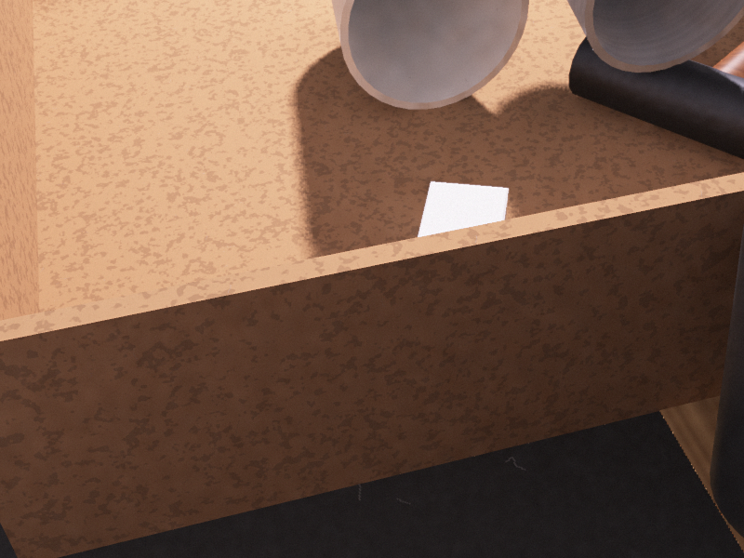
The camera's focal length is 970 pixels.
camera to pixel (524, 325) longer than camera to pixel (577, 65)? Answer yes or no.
no
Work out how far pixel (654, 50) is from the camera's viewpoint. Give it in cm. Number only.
35.7
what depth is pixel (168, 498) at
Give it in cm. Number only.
23.9
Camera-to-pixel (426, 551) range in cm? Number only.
24.0
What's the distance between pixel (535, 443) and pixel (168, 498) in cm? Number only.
9.9
